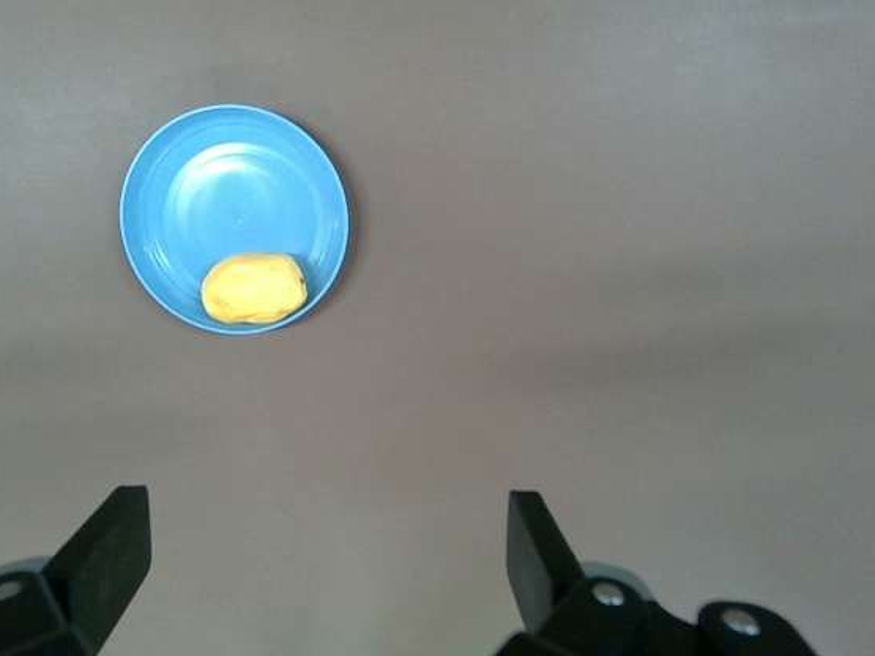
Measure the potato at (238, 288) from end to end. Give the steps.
Actual size ≈ 8.8 cm
Endpoints: (202, 288), (305, 288)
Apparent size = 305 - 202 = 103 px
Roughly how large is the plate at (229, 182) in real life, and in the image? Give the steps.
Actual size ≈ 20.0 cm
Endpoints: (234, 106), (234, 333)
Apparent size = 333 - 106 = 227 px
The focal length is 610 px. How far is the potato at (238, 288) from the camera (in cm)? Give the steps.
Distance from the camera = focal length · actual size / apparent size = 610 · 8.8 / 103 = 52.1 cm
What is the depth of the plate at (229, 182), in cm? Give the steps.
Distance from the camera = focal length · actual size / apparent size = 610 · 20.0 / 227 = 53.7 cm
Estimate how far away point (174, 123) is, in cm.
51.5
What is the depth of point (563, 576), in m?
0.11
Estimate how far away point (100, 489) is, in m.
0.61
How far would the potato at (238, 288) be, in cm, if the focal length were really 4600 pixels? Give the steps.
Distance from the camera = focal length · actual size / apparent size = 4600 · 8.8 / 103 = 393.0 cm
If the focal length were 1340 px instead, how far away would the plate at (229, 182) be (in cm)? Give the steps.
Distance from the camera = focal length · actual size / apparent size = 1340 · 20.0 / 227 = 118.1 cm
